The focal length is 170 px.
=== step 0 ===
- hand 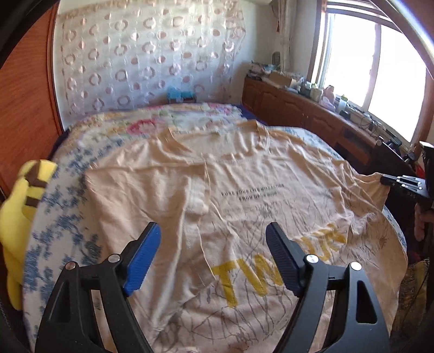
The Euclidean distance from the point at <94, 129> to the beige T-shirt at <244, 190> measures 1108 mm.
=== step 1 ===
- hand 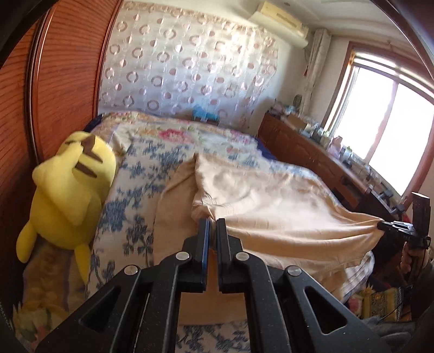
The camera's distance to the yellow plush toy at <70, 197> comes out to 272 mm.
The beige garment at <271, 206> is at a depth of 323 mm.
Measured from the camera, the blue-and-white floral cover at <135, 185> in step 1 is 277 mm away.
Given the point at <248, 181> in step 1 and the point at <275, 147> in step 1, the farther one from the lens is the point at <275, 147> in step 1.
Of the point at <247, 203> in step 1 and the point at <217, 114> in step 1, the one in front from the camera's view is the point at <247, 203> in step 1.
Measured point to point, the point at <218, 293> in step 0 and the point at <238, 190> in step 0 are 138 mm apart.
